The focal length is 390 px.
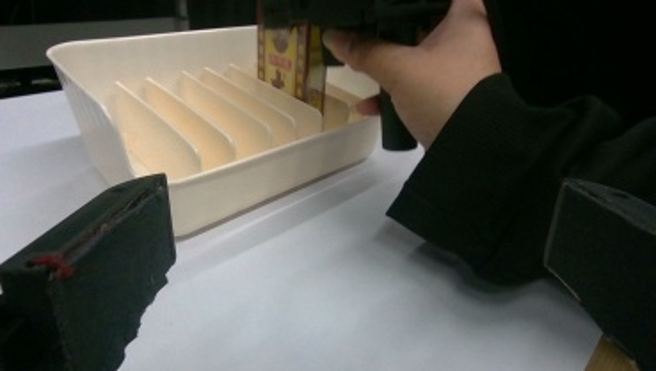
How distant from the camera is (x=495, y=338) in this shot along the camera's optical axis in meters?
0.217

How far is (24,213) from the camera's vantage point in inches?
9.93

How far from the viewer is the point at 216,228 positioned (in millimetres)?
262

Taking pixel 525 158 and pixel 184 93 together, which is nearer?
pixel 525 158

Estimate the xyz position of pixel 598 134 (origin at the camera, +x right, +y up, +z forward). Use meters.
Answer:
(0.135, 0.026, 0.192)

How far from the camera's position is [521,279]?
0.728 ft

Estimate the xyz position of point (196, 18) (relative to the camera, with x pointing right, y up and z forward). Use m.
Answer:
(-0.773, 0.983, 2.232)

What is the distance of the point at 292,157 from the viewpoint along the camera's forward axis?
27.3 centimetres

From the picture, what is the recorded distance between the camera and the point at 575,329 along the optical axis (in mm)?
229

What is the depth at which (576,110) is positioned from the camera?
0.646ft

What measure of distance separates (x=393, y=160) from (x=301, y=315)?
0.197 metres

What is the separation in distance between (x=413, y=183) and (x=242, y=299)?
0.116m

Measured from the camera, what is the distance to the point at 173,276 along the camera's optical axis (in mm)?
225

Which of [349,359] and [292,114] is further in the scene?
[292,114]

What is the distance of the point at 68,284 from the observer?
54 millimetres

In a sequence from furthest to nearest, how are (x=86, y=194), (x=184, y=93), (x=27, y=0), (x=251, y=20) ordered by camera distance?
(x=251, y=20) > (x=27, y=0) > (x=184, y=93) > (x=86, y=194)

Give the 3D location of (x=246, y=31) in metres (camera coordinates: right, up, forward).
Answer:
(-0.076, 0.145, 0.356)

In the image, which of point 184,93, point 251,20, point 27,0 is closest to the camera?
point 184,93

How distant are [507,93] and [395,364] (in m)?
0.150

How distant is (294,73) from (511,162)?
168 mm

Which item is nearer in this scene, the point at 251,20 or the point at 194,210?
the point at 194,210

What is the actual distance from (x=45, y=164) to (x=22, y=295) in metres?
0.309
